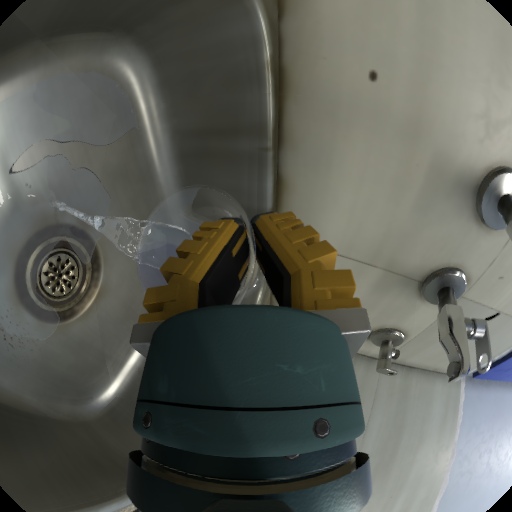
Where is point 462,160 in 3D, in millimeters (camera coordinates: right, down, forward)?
(193, -89, 109)

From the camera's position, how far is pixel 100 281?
0.627 ft

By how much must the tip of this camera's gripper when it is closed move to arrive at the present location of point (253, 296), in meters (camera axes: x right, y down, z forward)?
(-0.001, 0.070, 0.212)

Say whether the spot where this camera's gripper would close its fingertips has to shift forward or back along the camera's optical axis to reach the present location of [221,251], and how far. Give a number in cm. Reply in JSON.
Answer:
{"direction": "back", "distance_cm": 2.3}

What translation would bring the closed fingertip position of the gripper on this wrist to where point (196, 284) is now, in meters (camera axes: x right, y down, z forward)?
(-0.021, 0.016, -0.038)

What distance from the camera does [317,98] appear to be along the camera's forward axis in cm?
14.4

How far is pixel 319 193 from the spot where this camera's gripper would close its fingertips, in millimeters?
136

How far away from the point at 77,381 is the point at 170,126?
13.22 inches

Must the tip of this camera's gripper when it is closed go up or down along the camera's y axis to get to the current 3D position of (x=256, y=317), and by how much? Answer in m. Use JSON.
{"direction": "down", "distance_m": 0.018}

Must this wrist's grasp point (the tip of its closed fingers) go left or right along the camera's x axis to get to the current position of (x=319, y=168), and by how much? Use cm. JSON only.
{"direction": "right", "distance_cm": 6.8}

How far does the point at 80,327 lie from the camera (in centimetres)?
16.9

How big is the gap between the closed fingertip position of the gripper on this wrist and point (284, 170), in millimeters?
134

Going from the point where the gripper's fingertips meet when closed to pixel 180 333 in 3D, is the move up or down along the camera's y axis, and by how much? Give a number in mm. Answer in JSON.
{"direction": "down", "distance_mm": 23}

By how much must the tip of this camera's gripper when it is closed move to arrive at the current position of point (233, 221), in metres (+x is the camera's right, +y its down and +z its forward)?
(-0.009, -0.013, -0.008)

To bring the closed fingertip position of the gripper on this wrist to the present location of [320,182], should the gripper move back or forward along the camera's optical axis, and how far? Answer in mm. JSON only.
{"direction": "forward", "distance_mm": 86}

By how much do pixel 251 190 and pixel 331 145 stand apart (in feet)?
0.33

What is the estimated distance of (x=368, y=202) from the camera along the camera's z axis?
0.19 m

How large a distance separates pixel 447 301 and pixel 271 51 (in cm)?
32.6

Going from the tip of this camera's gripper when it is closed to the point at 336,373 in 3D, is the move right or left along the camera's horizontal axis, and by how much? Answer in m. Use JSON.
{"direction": "right", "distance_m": 0.021}

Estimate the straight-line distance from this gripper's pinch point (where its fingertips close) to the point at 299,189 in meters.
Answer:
0.14
